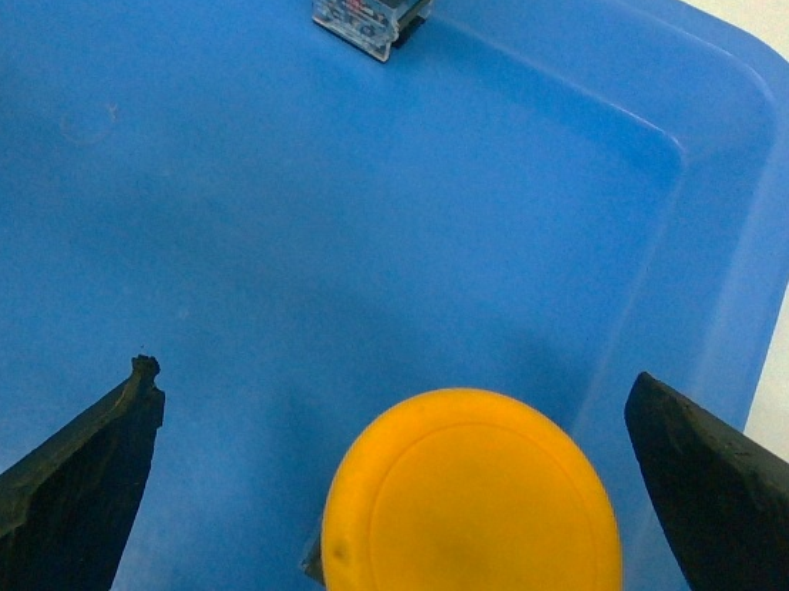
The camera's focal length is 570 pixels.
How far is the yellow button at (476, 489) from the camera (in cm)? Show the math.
Physical size ≈ 3.7 cm
Opposite edges: (329, 489), (604, 489)
Size in pixels = 604 − 329 = 275 px
Distance = focal length × physical size / size in pixels = 570 × 3.7 / 275 = 7.7 cm
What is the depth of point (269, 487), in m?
0.14
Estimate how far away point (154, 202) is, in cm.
16.9
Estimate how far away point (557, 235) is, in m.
0.17
